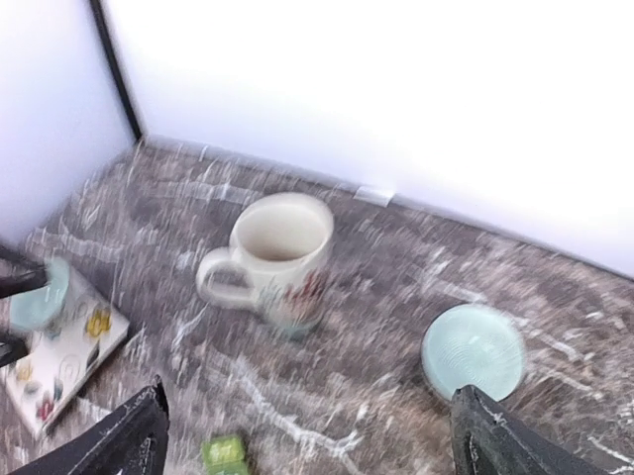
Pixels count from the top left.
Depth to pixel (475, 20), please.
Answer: 0.317 m, roughly.
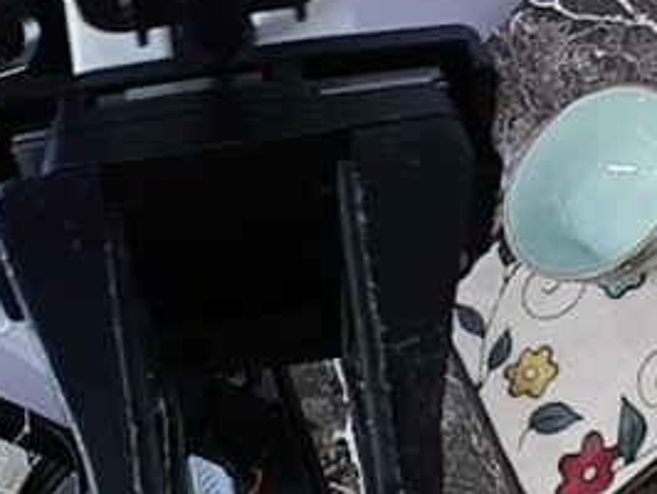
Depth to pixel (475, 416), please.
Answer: 0.511 m, roughly.
